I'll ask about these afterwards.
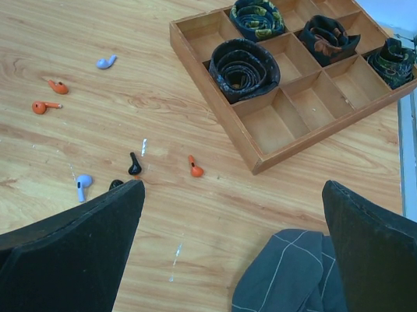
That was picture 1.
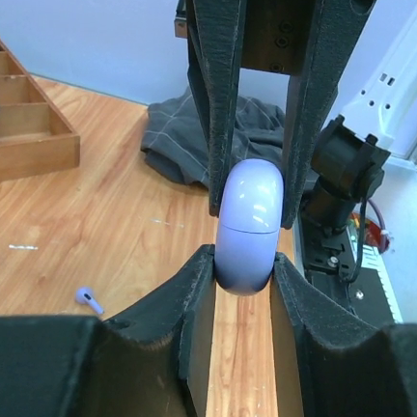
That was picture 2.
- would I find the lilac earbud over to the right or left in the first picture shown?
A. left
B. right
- A. left
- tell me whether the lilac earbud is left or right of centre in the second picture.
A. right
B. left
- B. left
